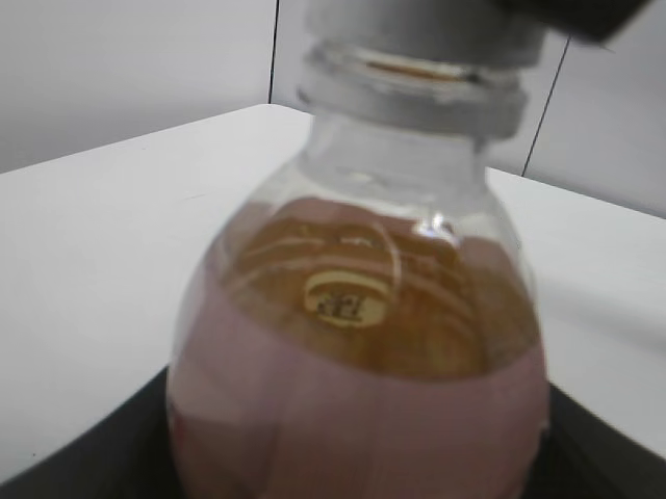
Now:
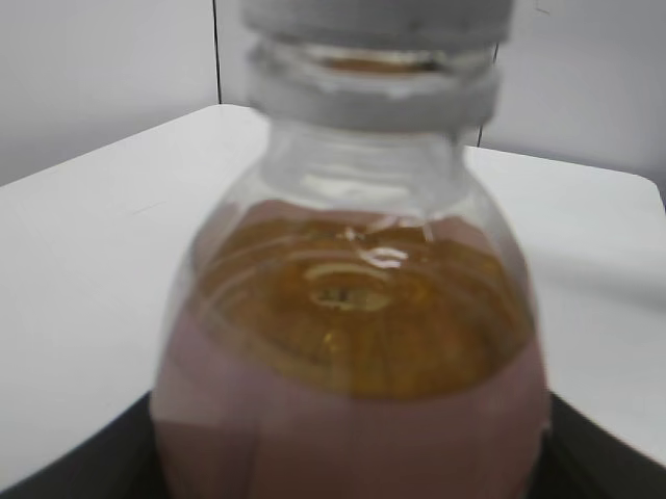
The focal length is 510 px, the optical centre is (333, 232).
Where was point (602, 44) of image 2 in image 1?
[658, 89]
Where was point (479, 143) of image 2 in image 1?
[523, 173]
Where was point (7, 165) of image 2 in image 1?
[64, 138]
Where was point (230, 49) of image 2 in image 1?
[286, 51]
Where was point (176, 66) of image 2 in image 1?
[233, 62]
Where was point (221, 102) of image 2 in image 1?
[270, 101]
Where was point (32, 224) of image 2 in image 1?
[85, 197]
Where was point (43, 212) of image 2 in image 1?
[96, 187]
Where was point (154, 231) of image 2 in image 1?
[199, 218]
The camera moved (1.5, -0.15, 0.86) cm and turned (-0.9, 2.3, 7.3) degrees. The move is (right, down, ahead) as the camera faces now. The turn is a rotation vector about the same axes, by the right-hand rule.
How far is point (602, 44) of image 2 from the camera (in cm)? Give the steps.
In image 1: (658, 89)
Lens distortion: small
Corrected for the turn = (658, 89) rotated by (0.9, -2.3, -7.3) degrees = (611, 46)
Shift in x = 611 - 602 = 9 px, too small to triangulate
Depth ≈ 56.0 cm
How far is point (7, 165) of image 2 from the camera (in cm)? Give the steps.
In image 1: (64, 138)
Lens distortion: small
Corrected for the turn = (64, 138) rotated by (0.9, -2.3, -7.3) degrees = (26, 165)
Shift in x = 26 - 7 = 19 px
Pixels from centre = 26 - 333 = -307 px
Depth = (focal length * move right - pixels from centre * move ahead) / shift = (510 * 1.5 - (-307) * 0.86) / 19 = (765 - (-264.02)) / 19 = 1029.02 / 19 = 54.2 cm
